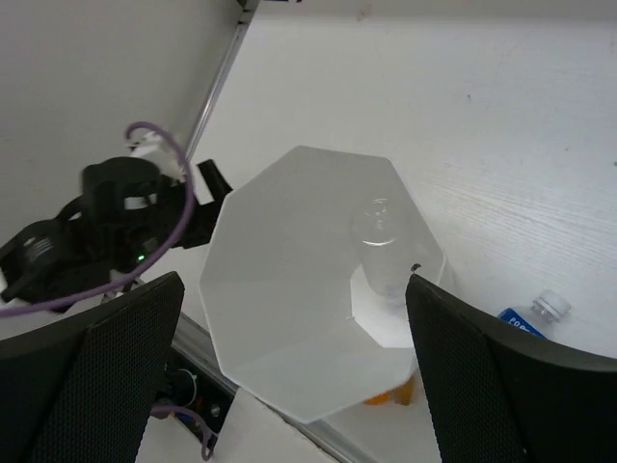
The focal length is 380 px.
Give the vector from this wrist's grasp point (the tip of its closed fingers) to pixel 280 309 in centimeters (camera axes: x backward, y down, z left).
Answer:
(-26.4, 6.2, 2.5)

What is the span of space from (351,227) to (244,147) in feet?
1.296

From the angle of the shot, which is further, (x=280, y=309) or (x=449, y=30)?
(x=449, y=30)

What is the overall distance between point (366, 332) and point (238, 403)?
261 millimetres

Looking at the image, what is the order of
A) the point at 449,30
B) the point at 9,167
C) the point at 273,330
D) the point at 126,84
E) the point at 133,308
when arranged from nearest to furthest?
the point at 133,308
the point at 273,330
the point at 449,30
the point at 9,167
the point at 126,84

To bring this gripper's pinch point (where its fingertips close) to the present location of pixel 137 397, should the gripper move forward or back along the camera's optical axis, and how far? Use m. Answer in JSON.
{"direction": "back", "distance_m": 0.037}

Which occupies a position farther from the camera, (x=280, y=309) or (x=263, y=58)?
(x=263, y=58)

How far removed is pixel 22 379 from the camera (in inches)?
2.67

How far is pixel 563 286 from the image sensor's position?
1.470 feet

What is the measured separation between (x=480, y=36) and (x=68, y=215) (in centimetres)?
59.3

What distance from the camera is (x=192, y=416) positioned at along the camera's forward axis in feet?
2.138

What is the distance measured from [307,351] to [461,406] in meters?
0.321

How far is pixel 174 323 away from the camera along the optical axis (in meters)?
0.145

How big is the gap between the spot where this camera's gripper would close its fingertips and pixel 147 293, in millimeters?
54

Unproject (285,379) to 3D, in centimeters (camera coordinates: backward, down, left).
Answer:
(-32.1, 12.1, 2.0)

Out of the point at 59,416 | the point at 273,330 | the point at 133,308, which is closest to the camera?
the point at 59,416

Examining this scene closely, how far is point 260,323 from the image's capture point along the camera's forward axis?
0.379 metres

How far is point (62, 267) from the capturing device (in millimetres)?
345

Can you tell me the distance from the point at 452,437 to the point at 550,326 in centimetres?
43.2

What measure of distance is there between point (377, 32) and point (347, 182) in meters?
0.421

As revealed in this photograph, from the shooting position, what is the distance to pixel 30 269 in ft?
1.099

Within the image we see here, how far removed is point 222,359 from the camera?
32.3 centimetres

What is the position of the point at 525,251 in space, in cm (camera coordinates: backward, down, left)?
(-47.4, 1.8, -27.5)

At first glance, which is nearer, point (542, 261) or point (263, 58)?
point (542, 261)

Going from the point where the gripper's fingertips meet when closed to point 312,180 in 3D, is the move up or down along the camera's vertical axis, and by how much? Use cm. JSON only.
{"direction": "up", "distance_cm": 7.0}

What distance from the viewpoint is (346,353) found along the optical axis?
1.429 ft

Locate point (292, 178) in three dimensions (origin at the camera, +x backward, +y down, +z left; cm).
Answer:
(-35.2, -5.4, 1.5)
